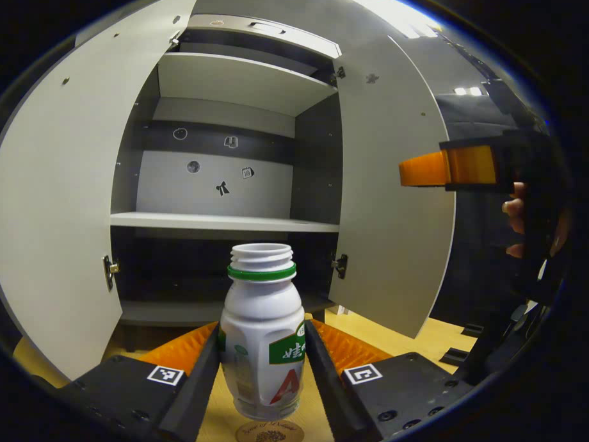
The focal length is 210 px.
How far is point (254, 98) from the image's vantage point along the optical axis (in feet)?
1.84

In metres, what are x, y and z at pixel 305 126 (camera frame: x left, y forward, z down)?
(-0.049, 0.638, -0.367)

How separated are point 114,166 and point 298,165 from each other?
0.55 meters

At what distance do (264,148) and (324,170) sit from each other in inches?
9.32

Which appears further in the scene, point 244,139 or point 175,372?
point 244,139

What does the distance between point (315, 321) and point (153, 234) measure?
55.5 cm

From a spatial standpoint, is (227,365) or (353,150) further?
(353,150)

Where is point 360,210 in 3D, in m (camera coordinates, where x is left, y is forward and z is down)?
(-0.142, 0.427, -0.026)

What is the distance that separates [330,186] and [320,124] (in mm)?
237

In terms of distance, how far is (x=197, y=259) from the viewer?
0.56 metres

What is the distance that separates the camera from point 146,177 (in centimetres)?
47.5

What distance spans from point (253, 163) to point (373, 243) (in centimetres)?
46.4

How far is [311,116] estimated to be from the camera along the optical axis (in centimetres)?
61.0

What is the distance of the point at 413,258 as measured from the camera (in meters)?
0.31

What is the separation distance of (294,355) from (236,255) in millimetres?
79

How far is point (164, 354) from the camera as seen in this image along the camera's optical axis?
0.244ft

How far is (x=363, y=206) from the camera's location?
420 mm

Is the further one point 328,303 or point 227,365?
point 328,303

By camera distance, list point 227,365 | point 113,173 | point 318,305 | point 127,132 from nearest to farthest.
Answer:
point 227,365
point 113,173
point 127,132
point 318,305

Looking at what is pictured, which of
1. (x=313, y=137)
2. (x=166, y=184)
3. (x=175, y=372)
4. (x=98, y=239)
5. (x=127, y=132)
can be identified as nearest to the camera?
(x=175, y=372)

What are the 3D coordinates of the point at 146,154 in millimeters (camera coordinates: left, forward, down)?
(431, 464, -233)

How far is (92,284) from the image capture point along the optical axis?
0.15m

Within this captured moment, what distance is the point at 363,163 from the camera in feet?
1.38
